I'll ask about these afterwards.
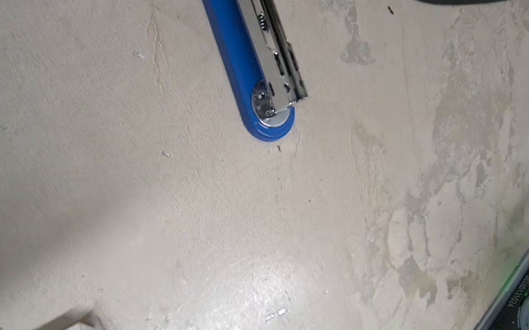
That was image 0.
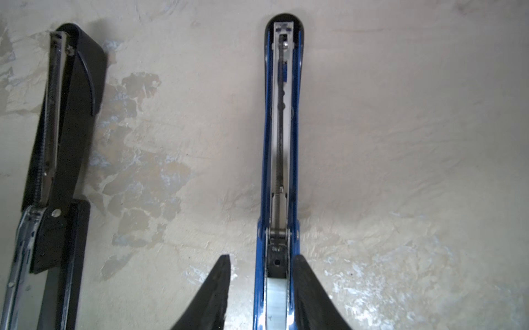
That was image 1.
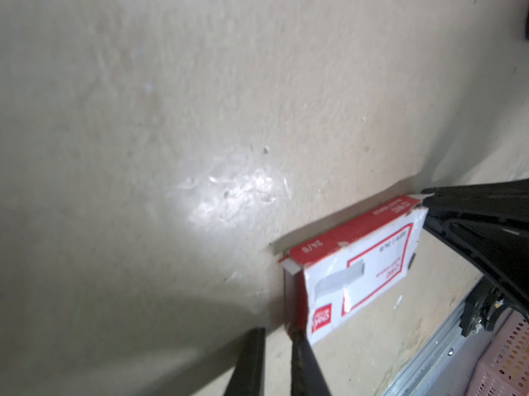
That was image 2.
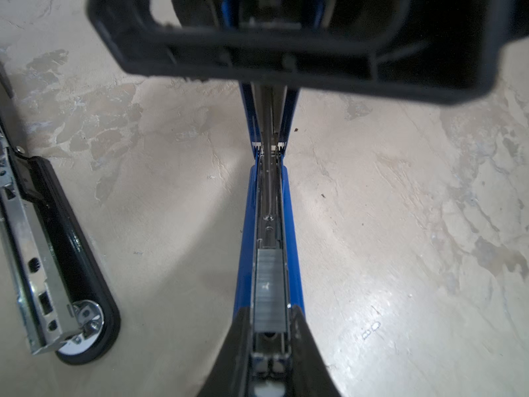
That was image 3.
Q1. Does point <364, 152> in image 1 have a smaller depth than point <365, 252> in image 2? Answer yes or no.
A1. No.

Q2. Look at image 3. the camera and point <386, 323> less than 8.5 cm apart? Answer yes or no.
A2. No.

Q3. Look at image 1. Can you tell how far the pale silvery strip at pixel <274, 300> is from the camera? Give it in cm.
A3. Approx. 11.9 cm.

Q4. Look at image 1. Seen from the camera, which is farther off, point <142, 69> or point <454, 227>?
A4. Point <142, 69>.

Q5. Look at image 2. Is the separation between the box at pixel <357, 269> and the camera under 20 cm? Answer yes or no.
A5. Yes.

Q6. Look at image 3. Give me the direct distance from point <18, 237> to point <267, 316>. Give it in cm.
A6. Approx. 16.9 cm.

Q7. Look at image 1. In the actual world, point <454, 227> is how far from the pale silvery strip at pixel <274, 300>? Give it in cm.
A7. Approx. 13.6 cm.

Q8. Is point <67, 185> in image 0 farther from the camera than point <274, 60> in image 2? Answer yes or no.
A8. Yes.

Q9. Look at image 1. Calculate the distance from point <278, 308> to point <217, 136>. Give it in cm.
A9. Approx. 12.5 cm.

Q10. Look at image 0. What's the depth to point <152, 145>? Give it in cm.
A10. Approx. 20.0 cm.

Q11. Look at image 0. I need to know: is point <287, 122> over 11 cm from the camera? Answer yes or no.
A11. Yes.

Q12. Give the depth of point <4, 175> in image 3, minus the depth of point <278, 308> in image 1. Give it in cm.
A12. 3.6 cm.

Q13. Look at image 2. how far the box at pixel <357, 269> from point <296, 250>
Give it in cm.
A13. Approx. 3.0 cm.

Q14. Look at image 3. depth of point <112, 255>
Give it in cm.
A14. Approx. 16.9 cm.

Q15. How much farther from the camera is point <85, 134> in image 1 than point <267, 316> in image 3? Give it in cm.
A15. 8.8 cm.

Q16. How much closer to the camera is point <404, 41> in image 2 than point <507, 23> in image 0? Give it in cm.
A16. 31.2 cm.

